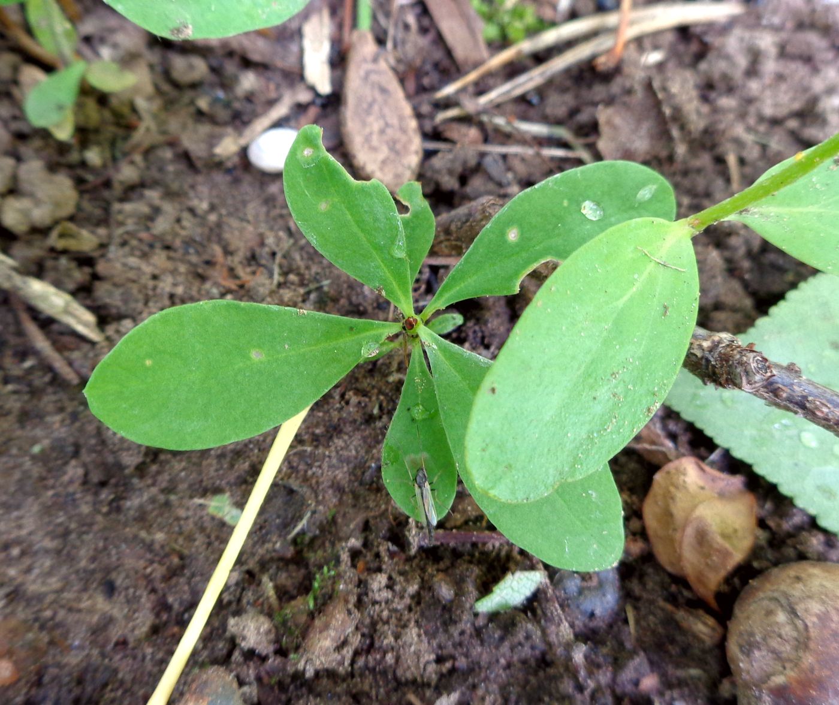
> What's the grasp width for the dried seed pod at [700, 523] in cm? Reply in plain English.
The span of the dried seed pod at [700, 523] from edge to edge is 1.1 cm.
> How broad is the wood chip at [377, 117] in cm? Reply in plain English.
The estimated width of the wood chip at [377, 117] is 0.9 cm.
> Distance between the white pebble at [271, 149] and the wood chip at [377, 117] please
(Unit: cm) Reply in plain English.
The 3D distance between the white pebble at [271, 149] and the wood chip at [377, 117] comes to 1.4 cm.
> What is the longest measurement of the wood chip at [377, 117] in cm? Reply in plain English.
At its longest, the wood chip at [377, 117] measures roughly 2.0 cm.
